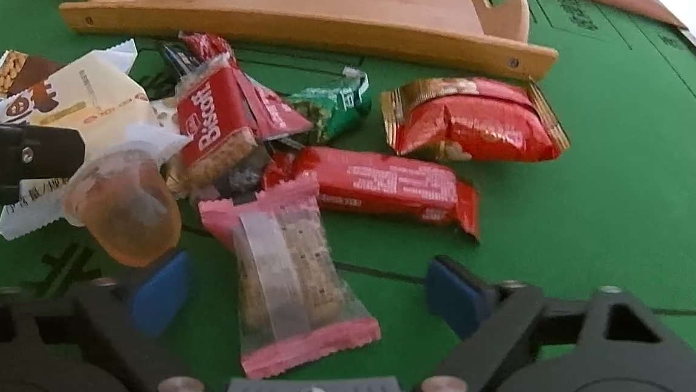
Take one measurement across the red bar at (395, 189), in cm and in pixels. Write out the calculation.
Physical size ≈ 9.1 cm
Edges: (270, 164), (477, 206)
Size in pixels = √((477 - 270)² + (206 - 164)²) = 211 px
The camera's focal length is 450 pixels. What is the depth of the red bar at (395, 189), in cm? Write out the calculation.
Depth = focal length × physical size / size in pixels = 450 × 9.1 / 211 = 19.4 cm
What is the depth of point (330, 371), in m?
0.134
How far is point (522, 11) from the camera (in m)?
0.301
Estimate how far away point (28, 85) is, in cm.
23.3
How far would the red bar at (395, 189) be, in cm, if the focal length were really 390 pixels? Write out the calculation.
Depth = focal length × physical size / size in pixels = 390 × 9.1 / 211 = 16.8 cm
